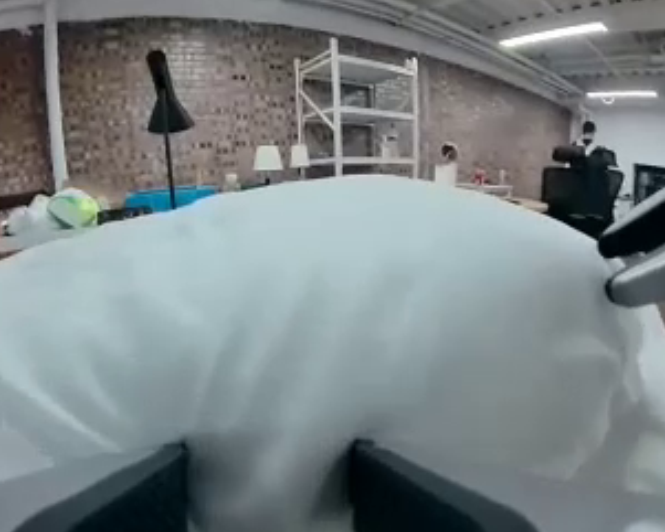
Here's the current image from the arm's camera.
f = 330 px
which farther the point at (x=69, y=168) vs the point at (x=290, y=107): The point at (x=290, y=107)
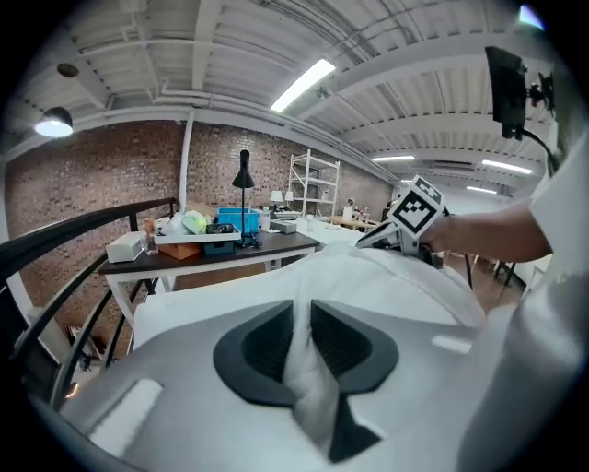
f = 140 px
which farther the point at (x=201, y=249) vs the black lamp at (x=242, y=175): The black lamp at (x=242, y=175)
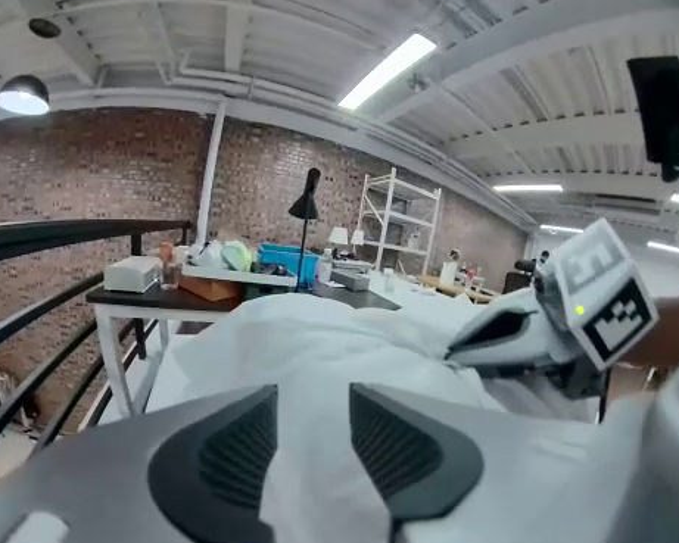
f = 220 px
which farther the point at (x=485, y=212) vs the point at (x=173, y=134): The point at (x=485, y=212)
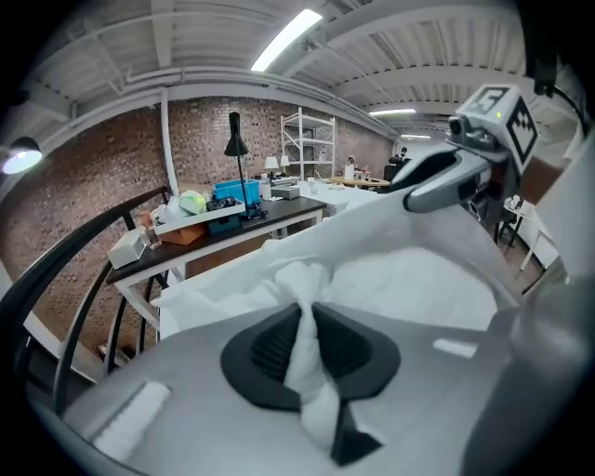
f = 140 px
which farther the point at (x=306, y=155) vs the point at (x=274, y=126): The point at (x=306, y=155)
